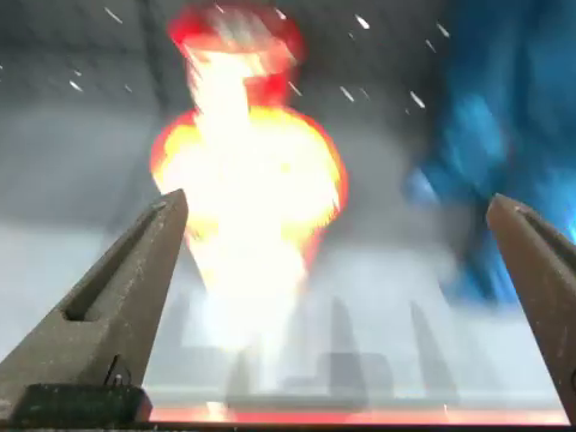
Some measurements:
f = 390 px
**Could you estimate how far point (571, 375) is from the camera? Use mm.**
It's roughly 79 mm from the lens.

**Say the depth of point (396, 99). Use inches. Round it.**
Around 19 in.

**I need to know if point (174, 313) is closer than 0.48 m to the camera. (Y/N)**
Y.

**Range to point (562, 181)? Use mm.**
It's 245 mm away.

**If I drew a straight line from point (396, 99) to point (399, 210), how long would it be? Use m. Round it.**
0.18 m or so.

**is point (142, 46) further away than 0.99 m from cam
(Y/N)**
N.

